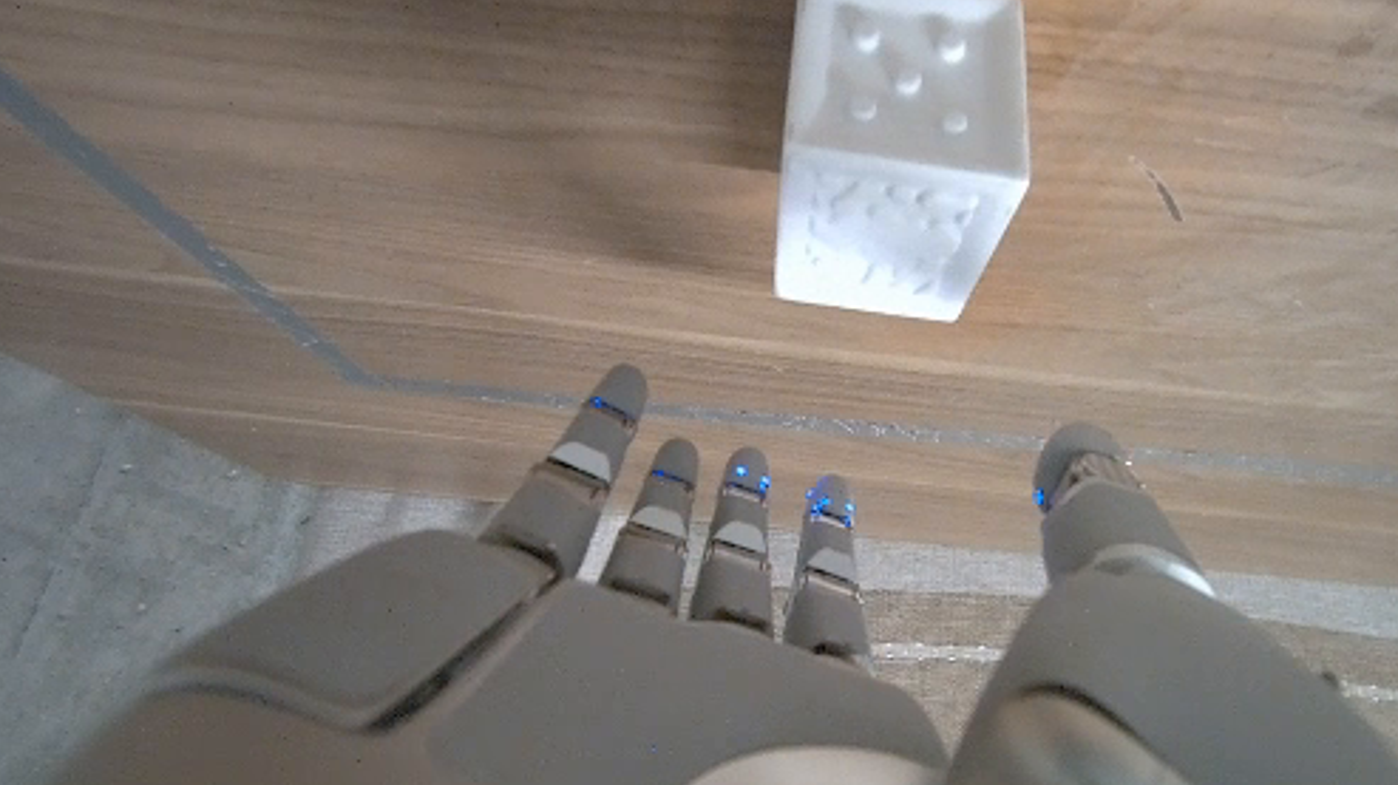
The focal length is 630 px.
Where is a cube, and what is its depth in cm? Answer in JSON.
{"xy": [900, 137], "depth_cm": 13.1}
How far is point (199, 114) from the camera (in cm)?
20.1
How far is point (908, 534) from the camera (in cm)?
57.8
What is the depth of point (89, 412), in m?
0.405
